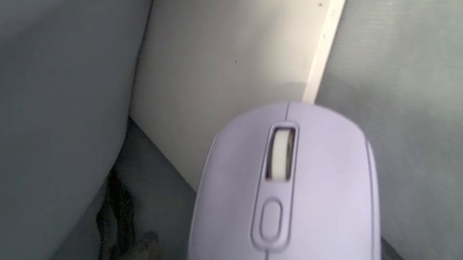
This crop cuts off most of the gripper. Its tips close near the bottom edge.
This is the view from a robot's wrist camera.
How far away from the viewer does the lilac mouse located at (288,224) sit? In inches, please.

2.8 inches.

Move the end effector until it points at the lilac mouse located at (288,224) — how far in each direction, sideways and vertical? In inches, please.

0.3 inches to the right and 1.1 inches up.

